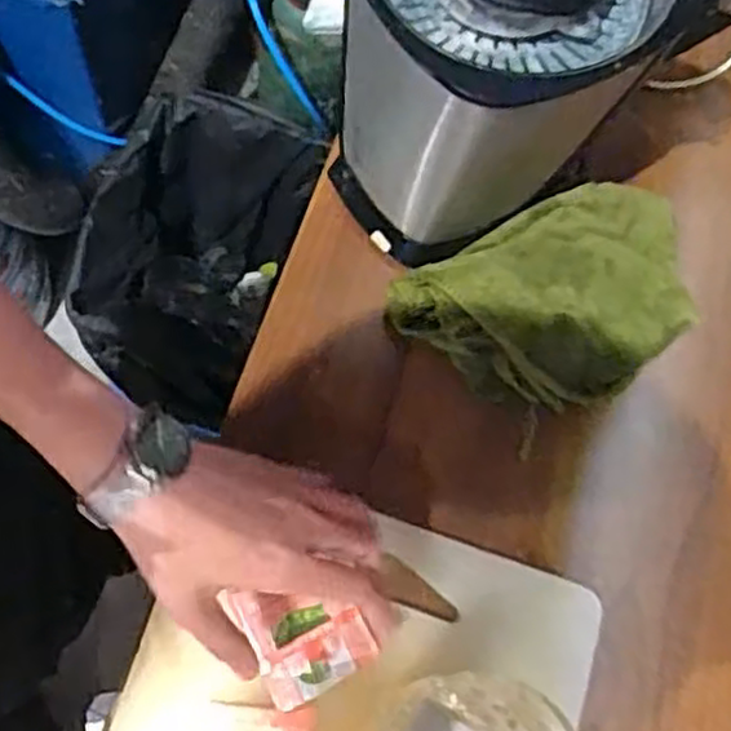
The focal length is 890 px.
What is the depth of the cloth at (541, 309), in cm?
57.8
